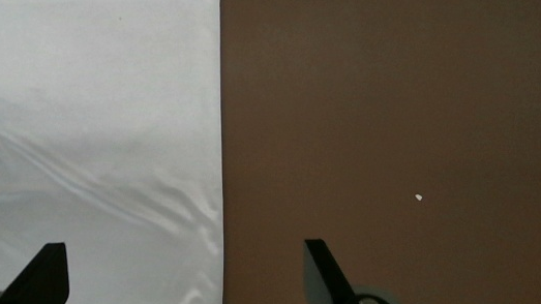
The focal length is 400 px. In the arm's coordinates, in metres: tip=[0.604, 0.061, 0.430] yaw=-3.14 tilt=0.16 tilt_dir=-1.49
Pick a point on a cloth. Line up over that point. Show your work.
Cloth: at (90, 127)
Spot straight below the gripper: (207, 156)
Error right in the picture: about -0.159 m
Error up in the picture: about 0.040 m
Picture right, in the arm's axes = (cos(yaw), sin(yaw)) = (cos(-3.14), sin(-3.14)) = (-1.000, -0.002)
Picture up, in the arm's axes = (-sin(yaw), cos(yaw)) = (0.002, -1.000)
Move = error right * picture right + error up * picture up = -0.159 * (-1.000, -0.002) + 0.040 * (0.002, -1.000) = (0.159, -0.040) m
Target = tip + move = (0.604, 0.061) + (0.159, -0.040) = (0.763, 0.021) m
Distance to move = sqrt(0.159^2 + (-0.040)^2) = 0.164 m
Lined up before moving (within 0.02 m)? 0.164 >= 0.02, so no
